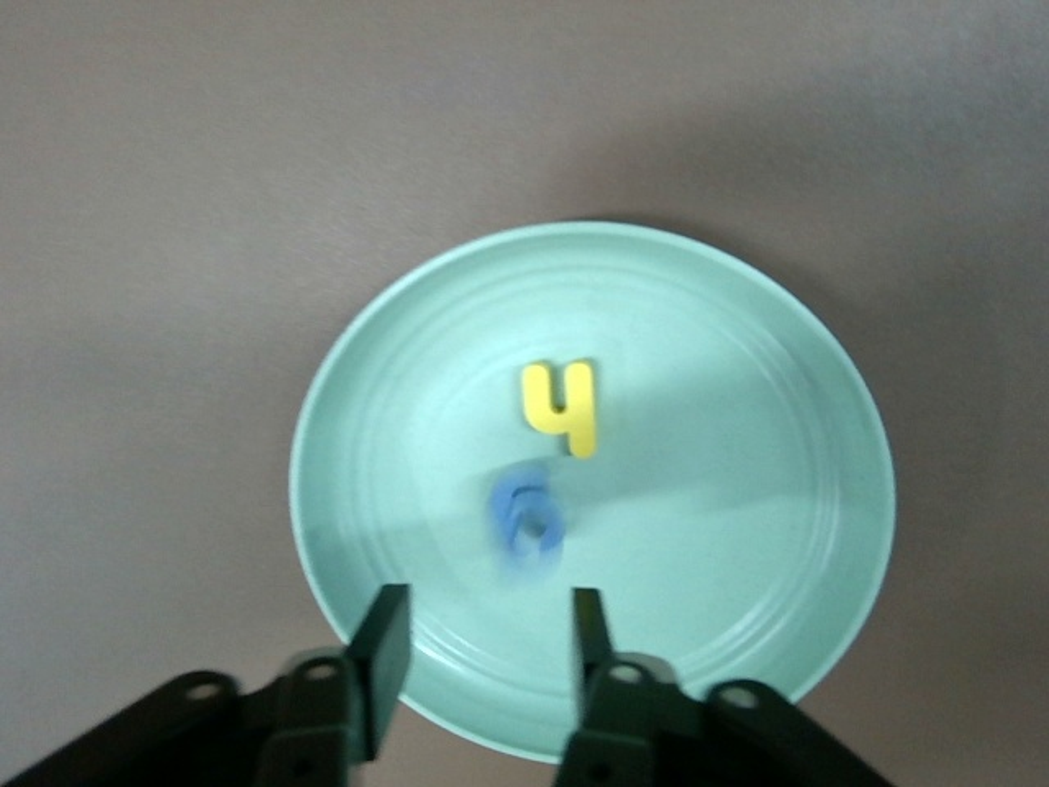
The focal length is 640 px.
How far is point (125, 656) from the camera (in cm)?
28.3
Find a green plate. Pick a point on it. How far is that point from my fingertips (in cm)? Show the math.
Where the fingertips would meet: pixel (489, 640), depth ≈ 16.4 cm
Green plate: pixel (730, 507), depth ≈ 22.8 cm
Ahead = object depth - fingertip depth = 22.8 - 16.4 = 6.4 cm
Right of the fingertips ≈ 8.2 cm
Down from the fingertips ≈ -2.4 cm
Distance = √(ahead² + right² + down²) = √(6.4² + 8.2² + (-2.4)²) = 10.7 cm
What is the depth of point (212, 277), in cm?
22.7
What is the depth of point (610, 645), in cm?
13.2
